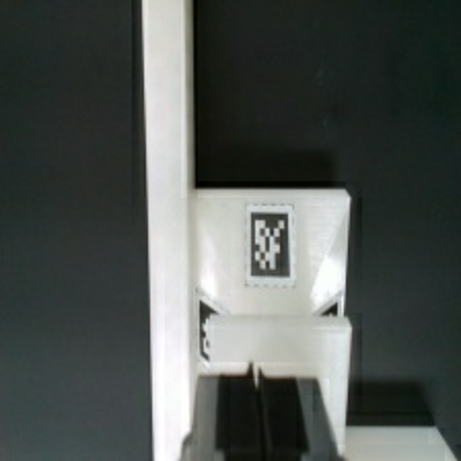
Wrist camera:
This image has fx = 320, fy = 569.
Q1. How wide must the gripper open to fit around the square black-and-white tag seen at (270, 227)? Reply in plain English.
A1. Approximately 2.4 cm.

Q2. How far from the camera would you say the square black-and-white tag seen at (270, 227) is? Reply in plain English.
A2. Looks like 17.6 cm.

